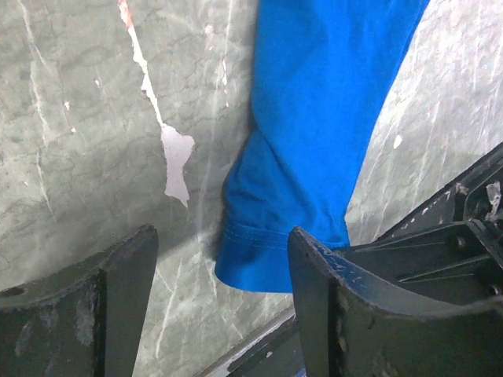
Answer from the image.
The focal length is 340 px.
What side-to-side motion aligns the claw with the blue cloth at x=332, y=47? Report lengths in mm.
Right: 49 mm.

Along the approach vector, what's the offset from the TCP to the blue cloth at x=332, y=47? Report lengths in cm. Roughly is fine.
6 cm.

